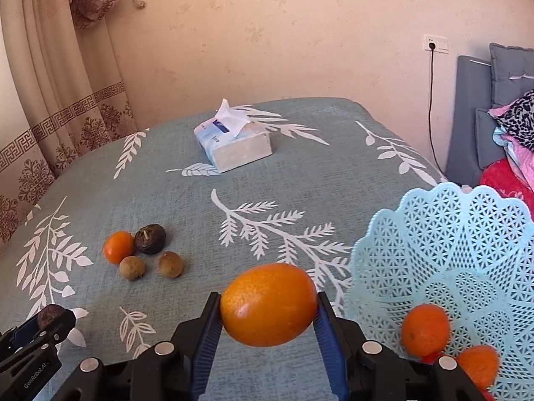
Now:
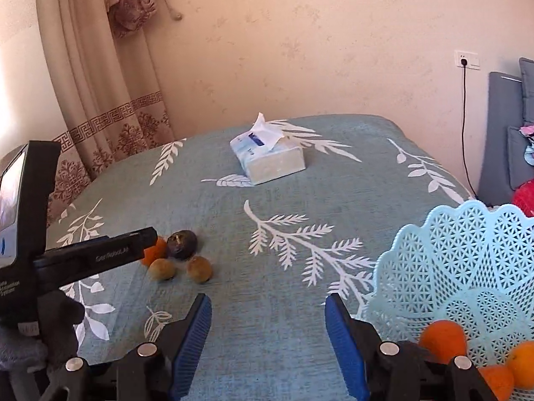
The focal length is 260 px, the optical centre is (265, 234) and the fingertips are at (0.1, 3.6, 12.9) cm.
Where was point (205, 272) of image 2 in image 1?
[176, 267]
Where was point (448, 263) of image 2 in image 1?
[424, 246]
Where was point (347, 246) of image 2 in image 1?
[319, 232]
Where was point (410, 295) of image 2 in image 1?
[388, 280]
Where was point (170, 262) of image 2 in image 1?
[140, 259]
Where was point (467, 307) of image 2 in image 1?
[446, 288]
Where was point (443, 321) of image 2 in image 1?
[424, 305]
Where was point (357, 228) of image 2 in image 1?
[330, 213]
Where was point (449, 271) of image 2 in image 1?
[425, 253]
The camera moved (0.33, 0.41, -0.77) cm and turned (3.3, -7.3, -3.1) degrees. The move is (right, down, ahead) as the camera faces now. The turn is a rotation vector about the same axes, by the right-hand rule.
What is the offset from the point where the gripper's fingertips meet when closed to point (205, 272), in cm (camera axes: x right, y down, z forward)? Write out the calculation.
Match in image 1: (176, 267)
Lens distortion: small
With the camera's turn undone = (176, 267) rotated by (-3.3, 7.3, 3.1) degrees = (209, 277)
Shift in y = 277 - 272 = 5 px, too small to triangulate
Estimated depth ~ 25.7 cm
Right of the camera ~ -6.1 cm
Down from the camera ~ 3.8 cm
Offset = (right, down, depth) - fingertips = (-6.1, 3.8, 25.7) - (0.1, 3.6, 12.9) = (-6.2, 0.2, 12.8) cm
Between the fingers? no
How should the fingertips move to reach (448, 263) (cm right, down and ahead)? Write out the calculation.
Match in image 1: (424, 246)
Lens distortion: too large to triangulate
Estimated depth ~ 18.7 cm
Right of the camera ~ 16.2 cm
Down from the camera ~ 2.5 cm
Offset = (right, down, depth) - fingertips = (16.2, 2.5, 18.7) - (0.1, 3.6, 12.9) = (16.1, -1.1, 5.8) cm
Between the fingers? no
